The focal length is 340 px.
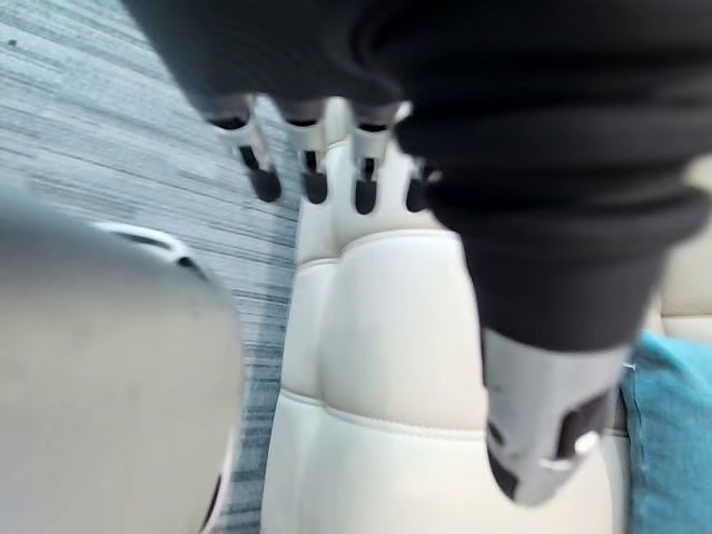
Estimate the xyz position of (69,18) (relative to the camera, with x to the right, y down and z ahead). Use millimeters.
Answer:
(-448, -396, 497)

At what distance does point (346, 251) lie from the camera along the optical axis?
380 millimetres

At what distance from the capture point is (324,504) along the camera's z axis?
0.325 metres

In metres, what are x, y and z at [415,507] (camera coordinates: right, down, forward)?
(0.040, 0.177, 0.259)

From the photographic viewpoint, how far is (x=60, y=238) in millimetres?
147

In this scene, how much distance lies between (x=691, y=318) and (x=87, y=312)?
2.533 feet

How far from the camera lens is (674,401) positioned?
0.357 meters

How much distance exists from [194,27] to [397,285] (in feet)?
0.860

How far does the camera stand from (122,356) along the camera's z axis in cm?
16.0

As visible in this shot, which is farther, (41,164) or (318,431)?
(41,164)

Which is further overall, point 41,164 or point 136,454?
point 41,164

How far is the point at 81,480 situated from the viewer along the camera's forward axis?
0.145 m

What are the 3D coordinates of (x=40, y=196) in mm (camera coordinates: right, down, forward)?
(-433, -110, 446)

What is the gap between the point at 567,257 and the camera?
4.6 centimetres

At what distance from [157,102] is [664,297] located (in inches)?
35.59

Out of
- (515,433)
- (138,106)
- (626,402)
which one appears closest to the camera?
(515,433)

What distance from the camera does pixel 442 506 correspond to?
255mm

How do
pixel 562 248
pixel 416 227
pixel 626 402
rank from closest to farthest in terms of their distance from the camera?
pixel 562 248 < pixel 416 227 < pixel 626 402

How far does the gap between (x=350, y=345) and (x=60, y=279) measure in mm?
238

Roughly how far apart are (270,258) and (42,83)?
0.398m

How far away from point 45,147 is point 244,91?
57.5cm

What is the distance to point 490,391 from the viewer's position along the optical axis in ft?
0.236

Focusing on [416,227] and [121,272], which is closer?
[121,272]
